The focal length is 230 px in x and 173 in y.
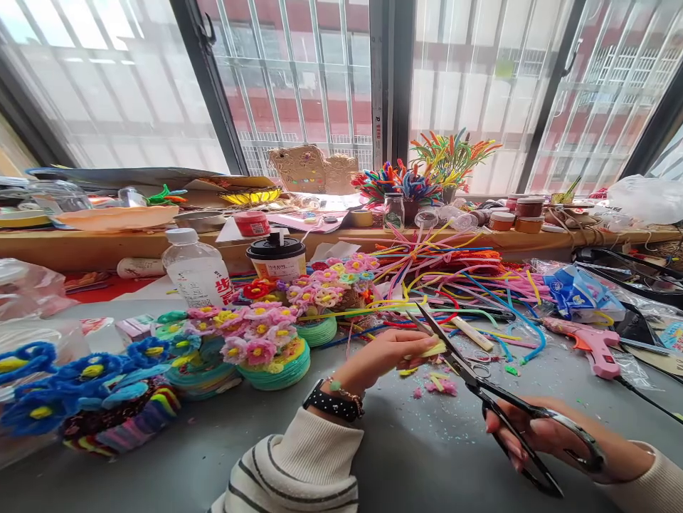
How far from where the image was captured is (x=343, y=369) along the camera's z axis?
23.3cm

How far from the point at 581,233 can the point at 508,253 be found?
0.228 meters

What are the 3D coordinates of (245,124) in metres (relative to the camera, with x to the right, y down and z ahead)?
(-0.386, -0.749, 1.087)

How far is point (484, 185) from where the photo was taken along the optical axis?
1006 mm

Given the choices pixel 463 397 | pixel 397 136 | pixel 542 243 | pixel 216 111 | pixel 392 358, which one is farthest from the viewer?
pixel 216 111

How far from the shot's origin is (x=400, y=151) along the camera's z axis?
960 mm

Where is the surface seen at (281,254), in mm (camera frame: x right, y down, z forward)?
(-89, -5, 402)

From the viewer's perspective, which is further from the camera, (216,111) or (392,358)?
(216,111)

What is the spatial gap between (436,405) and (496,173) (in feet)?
4.135

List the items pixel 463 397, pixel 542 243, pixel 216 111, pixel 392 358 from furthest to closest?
pixel 216 111 → pixel 542 243 → pixel 463 397 → pixel 392 358

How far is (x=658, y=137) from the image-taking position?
0.708m

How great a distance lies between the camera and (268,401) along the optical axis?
31.0 cm

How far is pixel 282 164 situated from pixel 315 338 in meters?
1.071

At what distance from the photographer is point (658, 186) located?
45.0cm

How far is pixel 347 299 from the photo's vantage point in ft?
1.358

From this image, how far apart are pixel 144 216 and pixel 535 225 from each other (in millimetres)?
998

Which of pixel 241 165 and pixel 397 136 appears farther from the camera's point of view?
pixel 241 165

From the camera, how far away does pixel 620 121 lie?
76.7 cm

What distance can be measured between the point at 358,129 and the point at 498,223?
0.869 metres

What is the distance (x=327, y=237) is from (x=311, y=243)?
1.65 inches

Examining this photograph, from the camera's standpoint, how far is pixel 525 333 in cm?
32.2

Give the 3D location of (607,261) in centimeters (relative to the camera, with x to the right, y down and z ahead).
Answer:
(80.7, 2.4, 50.5)

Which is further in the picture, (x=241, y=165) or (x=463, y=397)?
(x=241, y=165)
